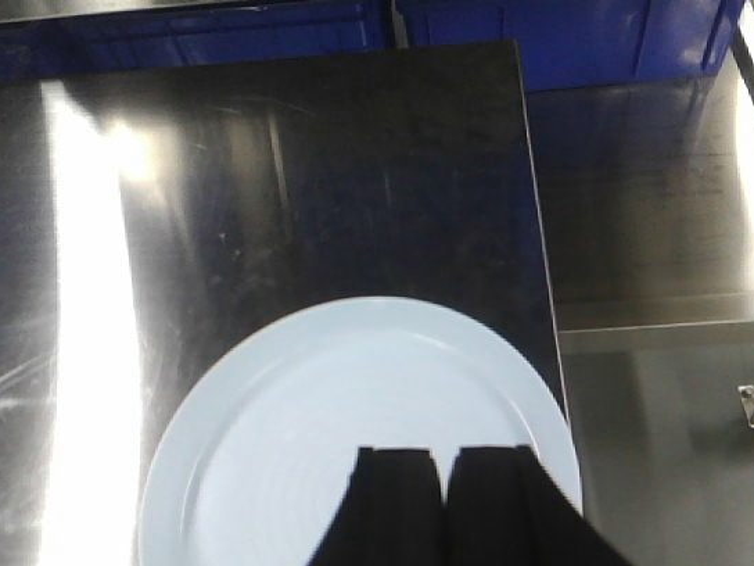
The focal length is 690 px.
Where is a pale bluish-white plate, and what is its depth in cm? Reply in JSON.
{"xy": [383, 373], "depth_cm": 33.5}
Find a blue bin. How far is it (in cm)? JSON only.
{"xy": [577, 42], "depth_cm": 99.9}
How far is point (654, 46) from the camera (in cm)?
101.6
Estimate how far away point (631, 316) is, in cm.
81.6
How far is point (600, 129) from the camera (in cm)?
102.3
